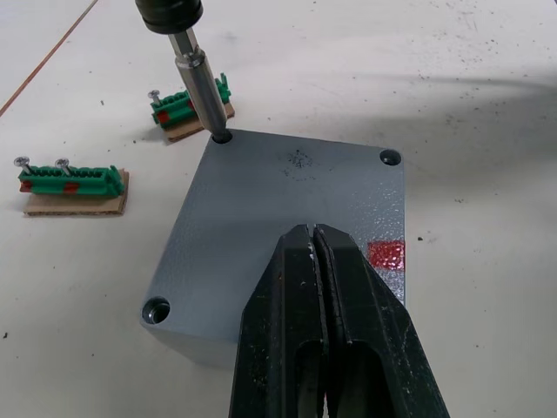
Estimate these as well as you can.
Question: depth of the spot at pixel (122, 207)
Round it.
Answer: It's 7 inches away.

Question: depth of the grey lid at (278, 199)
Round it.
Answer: It's 4 inches away.

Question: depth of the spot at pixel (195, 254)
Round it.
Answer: It's 4 inches away.

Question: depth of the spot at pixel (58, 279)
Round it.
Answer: It's 6 inches away.

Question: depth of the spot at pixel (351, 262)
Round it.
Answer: It's 3 inches away.

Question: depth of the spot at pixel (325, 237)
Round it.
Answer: It's 4 inches away.

